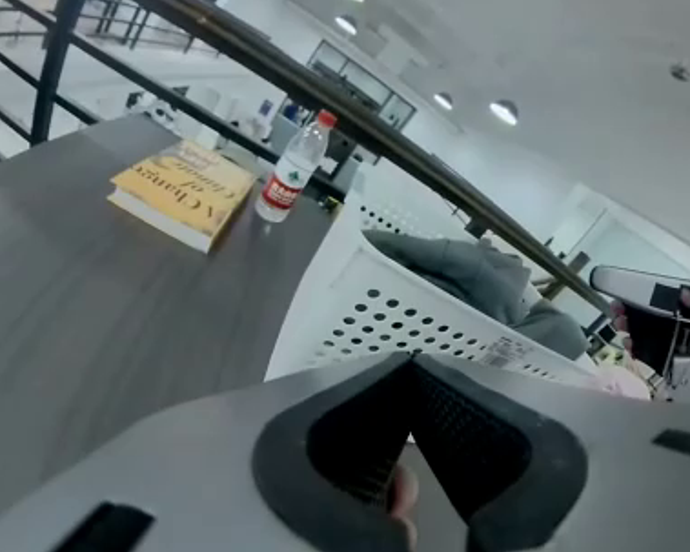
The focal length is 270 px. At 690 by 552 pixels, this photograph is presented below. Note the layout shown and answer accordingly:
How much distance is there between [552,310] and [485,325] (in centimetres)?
23.2

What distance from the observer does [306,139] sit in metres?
0.442

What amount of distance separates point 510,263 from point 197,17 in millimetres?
805

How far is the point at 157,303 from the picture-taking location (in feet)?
0.962

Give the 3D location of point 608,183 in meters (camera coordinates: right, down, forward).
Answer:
(3.981, -1.267, 2.824)

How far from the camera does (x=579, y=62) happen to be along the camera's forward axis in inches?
82.30

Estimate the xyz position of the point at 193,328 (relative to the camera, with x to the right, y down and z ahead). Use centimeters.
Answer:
(-16.5, 6.1, 30.1)

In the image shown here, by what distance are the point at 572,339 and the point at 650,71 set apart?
3.977 metres

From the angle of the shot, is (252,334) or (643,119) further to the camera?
(643,119)

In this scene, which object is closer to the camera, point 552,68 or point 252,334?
point 252,334

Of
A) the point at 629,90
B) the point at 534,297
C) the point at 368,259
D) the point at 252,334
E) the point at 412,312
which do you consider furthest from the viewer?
the point at 629,90

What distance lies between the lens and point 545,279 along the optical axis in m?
3.045

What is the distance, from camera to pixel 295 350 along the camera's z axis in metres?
0.241

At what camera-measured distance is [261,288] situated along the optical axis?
1.310 ft

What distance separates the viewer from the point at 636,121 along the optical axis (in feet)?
6.583

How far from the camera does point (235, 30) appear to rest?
18.45 inches

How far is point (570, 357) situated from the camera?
0.278m

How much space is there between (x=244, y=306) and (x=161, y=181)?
0.748 ft

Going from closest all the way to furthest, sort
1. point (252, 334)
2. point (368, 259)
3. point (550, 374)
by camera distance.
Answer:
1. point (368, 259)
2. point (550, 374)
3. point (252, 334)

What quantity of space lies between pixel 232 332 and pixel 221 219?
0.174m

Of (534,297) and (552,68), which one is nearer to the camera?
(534,297)

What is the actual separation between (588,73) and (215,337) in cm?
469.7

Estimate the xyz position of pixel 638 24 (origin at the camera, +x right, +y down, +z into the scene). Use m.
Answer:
(2.855, -2.446, 1.010)
